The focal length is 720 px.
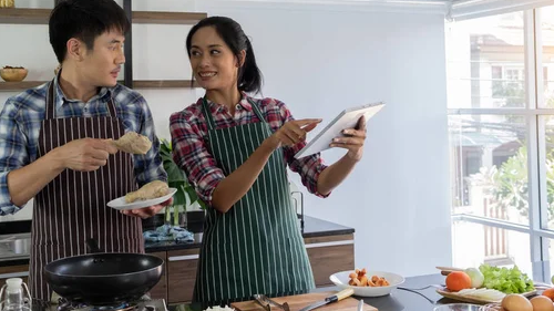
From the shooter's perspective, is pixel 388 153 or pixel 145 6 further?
pixel 388 153

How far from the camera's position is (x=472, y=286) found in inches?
93.2

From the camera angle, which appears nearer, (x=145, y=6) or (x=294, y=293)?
(x=294, y=293)

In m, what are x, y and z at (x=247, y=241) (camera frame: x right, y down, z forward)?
(-0.11, 0.31, 2.61)

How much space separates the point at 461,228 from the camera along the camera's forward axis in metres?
6.14

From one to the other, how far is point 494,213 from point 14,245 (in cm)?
374

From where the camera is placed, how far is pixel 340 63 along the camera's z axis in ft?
17.8

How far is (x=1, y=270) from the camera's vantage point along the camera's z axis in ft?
11.6

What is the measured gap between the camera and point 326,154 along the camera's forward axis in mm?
5300

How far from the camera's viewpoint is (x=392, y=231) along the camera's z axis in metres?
5.72

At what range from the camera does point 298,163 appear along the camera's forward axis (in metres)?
2.86

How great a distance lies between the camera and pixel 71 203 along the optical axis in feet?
8.26

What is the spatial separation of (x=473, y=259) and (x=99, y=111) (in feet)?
14.1

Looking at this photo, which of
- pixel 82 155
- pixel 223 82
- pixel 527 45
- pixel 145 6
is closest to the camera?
pixel 82 155

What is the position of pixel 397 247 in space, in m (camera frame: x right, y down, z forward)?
(0.96, 0.73, 5.74)

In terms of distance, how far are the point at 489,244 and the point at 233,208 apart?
387 centimetres

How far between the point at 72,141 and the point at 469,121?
4.34 meters

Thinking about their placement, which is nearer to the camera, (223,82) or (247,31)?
(223,82)

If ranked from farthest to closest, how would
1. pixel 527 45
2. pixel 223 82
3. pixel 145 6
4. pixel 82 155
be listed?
pixel 527 45
pixel 145 6
pixel 223 82
pixel 82 155

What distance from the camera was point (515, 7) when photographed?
5.29 metres

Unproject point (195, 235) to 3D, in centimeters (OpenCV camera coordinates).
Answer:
(-47, 46, 413)

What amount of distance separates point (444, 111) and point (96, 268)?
4357 millimetres

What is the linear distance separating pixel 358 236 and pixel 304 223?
1.27 meters
